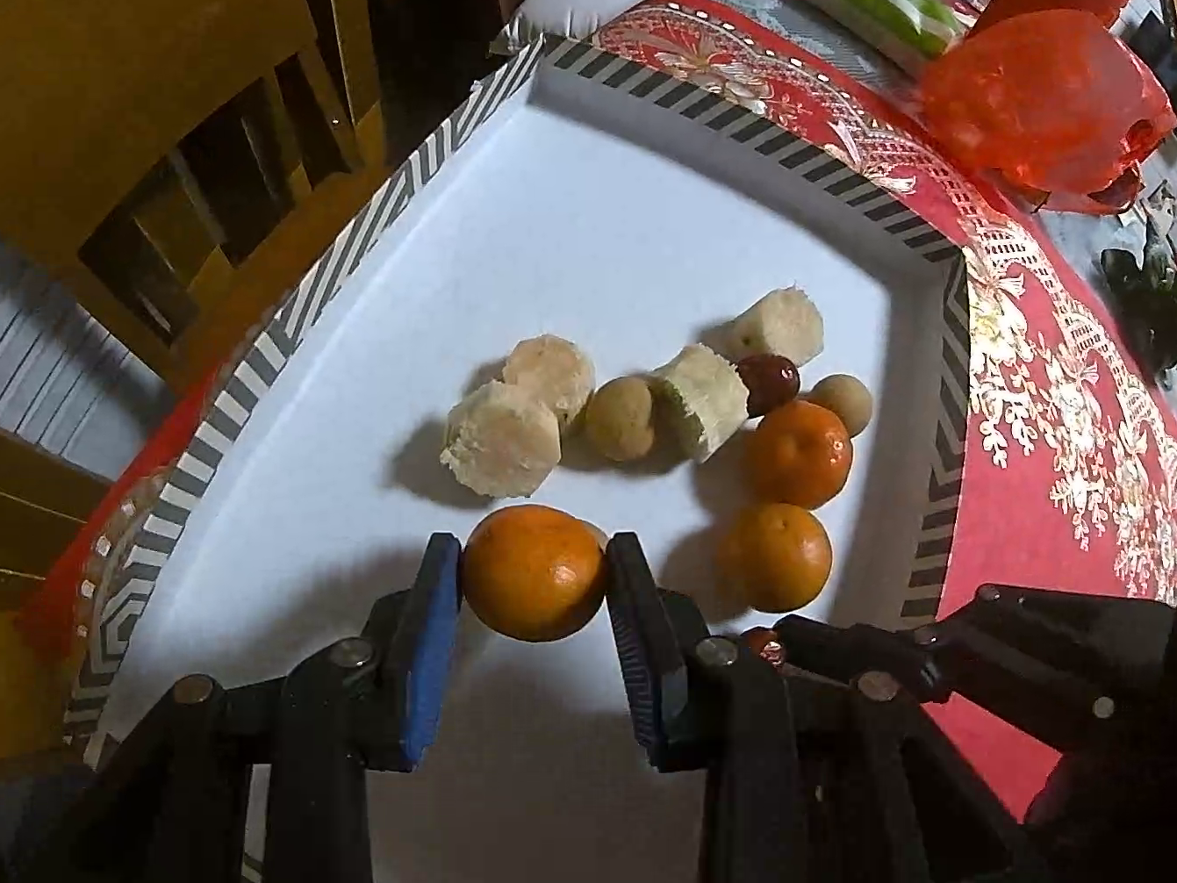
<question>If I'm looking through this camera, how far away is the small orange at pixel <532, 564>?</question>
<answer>0.107 m</answer>
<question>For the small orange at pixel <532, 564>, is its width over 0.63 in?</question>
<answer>yes</answer>
